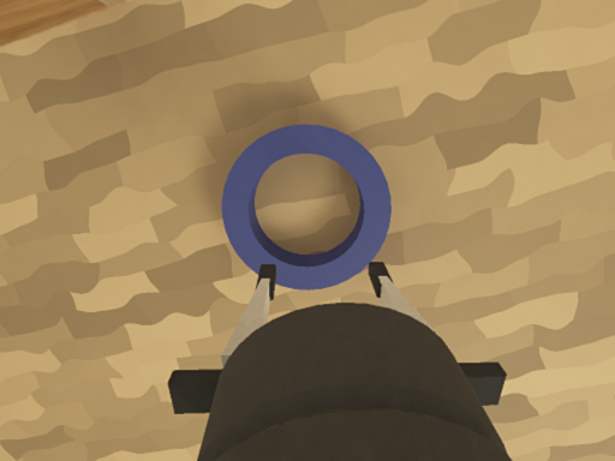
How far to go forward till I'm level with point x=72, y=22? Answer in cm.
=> Around 10.3 cm.
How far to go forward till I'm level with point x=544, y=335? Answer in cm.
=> Around 5.7 cm.
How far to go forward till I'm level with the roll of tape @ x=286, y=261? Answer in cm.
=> Around 5.6 cm.
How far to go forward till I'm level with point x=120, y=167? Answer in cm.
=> Around 9.1 cm.
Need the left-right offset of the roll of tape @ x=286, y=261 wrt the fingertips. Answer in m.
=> Left: 0.021 m.
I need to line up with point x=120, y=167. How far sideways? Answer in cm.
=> Left: 13.9 cm.
